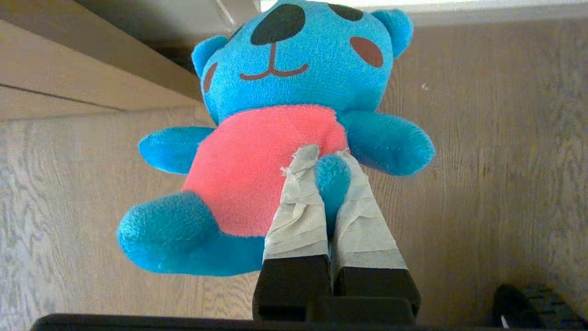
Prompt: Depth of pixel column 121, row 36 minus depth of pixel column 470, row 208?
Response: -240 mm

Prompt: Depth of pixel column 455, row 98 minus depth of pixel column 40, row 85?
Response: 196 mm

